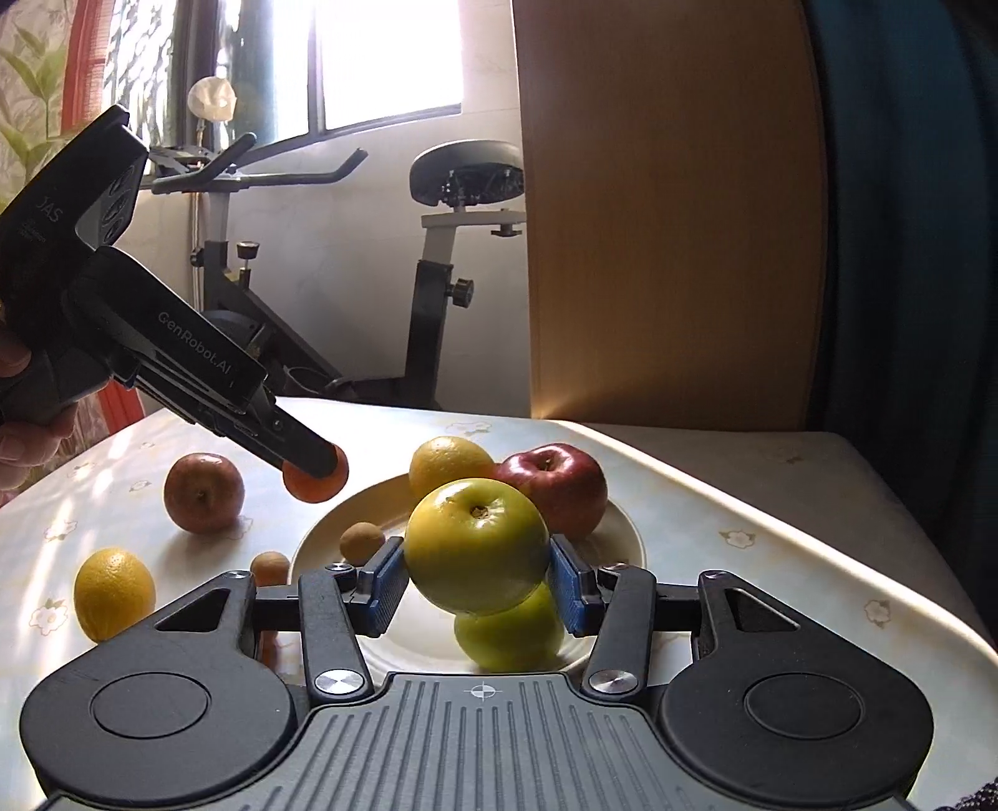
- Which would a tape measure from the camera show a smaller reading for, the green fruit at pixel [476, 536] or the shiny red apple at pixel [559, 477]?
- the green fruit
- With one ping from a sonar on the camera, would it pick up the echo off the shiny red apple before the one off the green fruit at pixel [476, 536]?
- no
